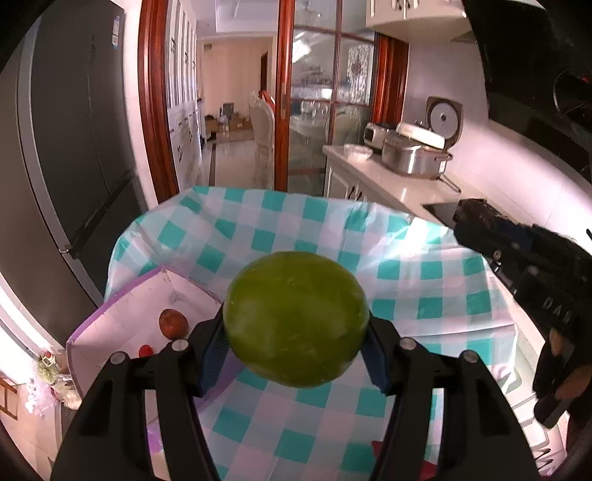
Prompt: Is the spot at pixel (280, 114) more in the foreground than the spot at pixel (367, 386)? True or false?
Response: false

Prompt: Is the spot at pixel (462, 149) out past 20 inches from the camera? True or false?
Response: true

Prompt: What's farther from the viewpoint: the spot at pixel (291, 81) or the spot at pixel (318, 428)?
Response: the spot at pixel (291, 81)

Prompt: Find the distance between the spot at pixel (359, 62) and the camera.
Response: about 43.3 inches

